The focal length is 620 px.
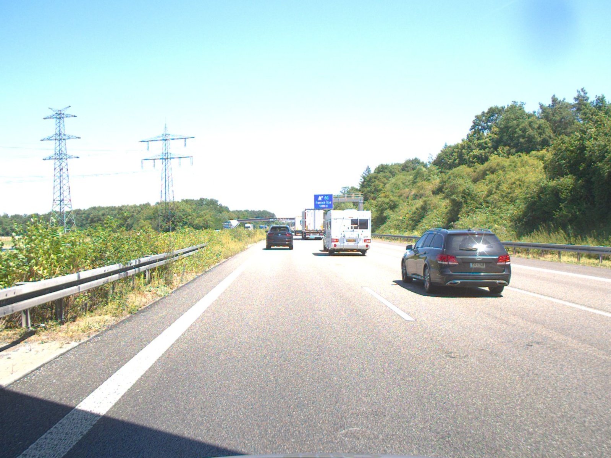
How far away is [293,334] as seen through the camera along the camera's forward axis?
8939mm

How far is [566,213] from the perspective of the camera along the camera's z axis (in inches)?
1459

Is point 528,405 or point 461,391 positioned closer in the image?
point 528,405

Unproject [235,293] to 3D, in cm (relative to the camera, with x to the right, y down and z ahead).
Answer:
(-163, 145, 1447)

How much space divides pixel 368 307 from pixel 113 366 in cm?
616

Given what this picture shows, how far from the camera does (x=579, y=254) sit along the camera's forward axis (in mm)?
31723

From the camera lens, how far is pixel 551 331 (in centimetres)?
924

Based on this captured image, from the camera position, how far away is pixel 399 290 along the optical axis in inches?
599

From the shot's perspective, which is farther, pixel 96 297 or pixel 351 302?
pixel 351 302

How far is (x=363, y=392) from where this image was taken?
5.77 m

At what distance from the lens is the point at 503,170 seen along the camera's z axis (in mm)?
62417

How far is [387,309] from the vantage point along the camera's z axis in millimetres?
11722

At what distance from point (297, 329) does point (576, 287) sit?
971cm

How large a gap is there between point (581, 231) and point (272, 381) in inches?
1322

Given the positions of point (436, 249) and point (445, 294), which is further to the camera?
point (436, 249)

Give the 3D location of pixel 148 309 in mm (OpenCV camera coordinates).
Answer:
(-2958, 1448, 11625)

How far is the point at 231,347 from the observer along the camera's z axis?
8097 millimetres

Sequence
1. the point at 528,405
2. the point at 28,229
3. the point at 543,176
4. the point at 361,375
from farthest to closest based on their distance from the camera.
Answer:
1. the point at 543,176
2. the point at 28,229
3. the point at 361,375
4. the point at 528,405

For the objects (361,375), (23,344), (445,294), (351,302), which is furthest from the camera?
(445,294)

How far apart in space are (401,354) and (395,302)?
5353mm

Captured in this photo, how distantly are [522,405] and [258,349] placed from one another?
350 cm

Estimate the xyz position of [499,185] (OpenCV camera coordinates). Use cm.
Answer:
(1819, -392, 5799)

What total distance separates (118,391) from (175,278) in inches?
401
